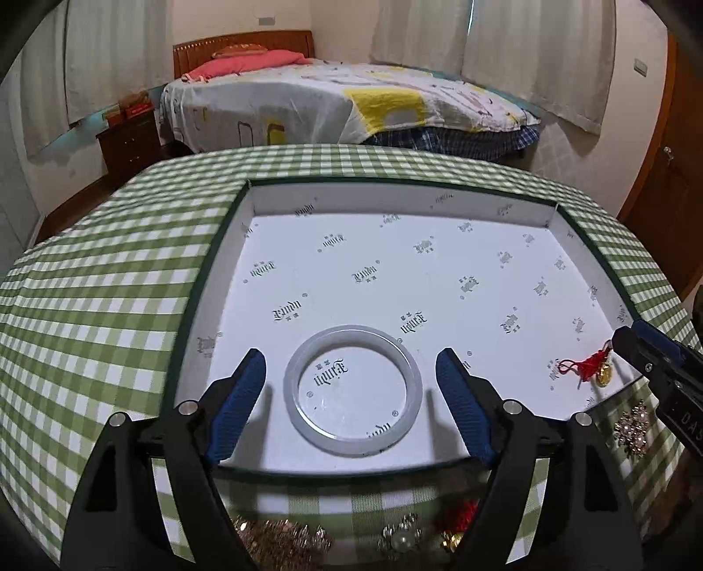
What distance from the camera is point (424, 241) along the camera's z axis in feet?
0.711

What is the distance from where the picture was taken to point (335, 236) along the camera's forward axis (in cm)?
21.3

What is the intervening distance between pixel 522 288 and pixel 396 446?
0.517 ft

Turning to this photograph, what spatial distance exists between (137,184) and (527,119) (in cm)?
164.0

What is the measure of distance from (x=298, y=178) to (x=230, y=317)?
12.8 cm

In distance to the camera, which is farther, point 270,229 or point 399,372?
point 270,229

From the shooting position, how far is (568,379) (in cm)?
13.3

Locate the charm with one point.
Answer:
(593, 369)

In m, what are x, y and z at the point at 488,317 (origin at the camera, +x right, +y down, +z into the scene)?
(0.093, 0.023, 0.168)

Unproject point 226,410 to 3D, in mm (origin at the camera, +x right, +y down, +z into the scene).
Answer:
(-39, 40, 72)

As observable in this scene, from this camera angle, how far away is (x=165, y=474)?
0.288 feet

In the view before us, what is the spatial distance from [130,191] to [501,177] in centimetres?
61.9

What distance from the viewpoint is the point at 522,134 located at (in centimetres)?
105.3

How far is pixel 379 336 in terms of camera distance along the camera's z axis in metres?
0.147

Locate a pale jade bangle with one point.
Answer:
(353,390)

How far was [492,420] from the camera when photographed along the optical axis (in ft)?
0.219

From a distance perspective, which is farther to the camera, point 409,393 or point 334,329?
point 334,329

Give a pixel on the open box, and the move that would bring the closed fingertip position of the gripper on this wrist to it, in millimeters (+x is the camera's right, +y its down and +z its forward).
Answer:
(440, 281), offset (63, -36, 57)

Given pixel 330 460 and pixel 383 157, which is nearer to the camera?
pixel 330 460

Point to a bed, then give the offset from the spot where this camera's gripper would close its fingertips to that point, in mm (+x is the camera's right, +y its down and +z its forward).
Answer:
[343,106], offset (-15, -341, 266)

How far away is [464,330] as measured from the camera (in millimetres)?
160
